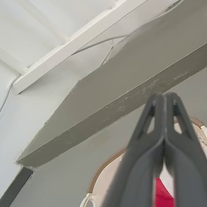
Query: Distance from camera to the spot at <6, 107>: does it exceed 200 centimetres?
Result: No
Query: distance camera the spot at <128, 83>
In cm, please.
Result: Roughly 80.2 centimetres
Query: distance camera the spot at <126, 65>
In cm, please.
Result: Roughly 88.2 centimetres
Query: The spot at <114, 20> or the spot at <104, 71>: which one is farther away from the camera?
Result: The spot at <104, 71>
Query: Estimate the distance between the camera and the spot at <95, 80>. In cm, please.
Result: Roughly 97.9 centimetres
